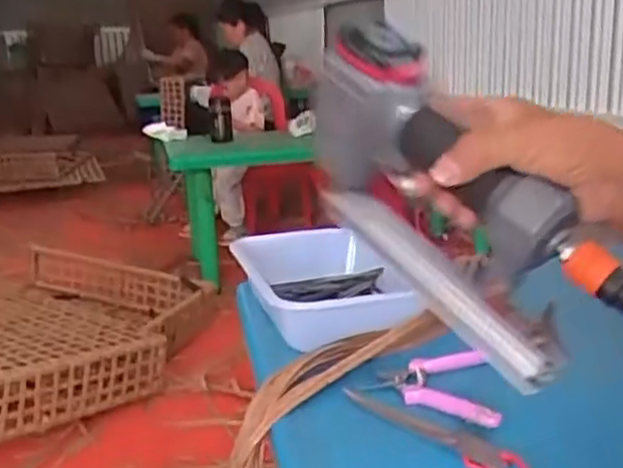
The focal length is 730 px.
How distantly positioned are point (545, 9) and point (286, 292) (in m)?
1.53

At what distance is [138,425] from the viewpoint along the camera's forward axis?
1.65 meters

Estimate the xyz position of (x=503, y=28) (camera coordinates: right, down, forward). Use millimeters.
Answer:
(609, -652, 2298)

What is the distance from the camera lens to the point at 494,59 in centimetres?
228.0

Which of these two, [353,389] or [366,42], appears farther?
[353,389]

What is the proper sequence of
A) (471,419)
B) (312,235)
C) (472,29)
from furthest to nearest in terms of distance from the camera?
(472,29)
(312,235)
(471,419)

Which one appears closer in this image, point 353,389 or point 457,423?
point 457,423

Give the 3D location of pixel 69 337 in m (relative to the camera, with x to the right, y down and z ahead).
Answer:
(-0.555, 0.239, 1.695)

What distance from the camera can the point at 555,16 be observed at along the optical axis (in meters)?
2.10

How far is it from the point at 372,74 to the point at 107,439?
1288 millimetres

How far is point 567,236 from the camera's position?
0.43 m

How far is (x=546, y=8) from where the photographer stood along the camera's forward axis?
7.004ft

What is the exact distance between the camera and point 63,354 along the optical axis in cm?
158.0

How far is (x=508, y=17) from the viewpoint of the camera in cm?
229.4

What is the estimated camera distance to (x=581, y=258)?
0.42m

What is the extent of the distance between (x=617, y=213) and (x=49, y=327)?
5.079 feet

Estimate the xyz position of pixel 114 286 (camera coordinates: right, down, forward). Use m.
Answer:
(-0.677, 0.181, 2.537)

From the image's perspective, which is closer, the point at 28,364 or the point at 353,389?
the point at 353,389

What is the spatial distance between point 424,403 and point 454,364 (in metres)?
0.09

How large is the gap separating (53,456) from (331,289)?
3.095 feet

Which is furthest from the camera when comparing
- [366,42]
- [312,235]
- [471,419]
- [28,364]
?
[28,364]

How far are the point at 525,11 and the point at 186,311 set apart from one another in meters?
1.42

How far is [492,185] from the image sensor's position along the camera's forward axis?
44.7 cm
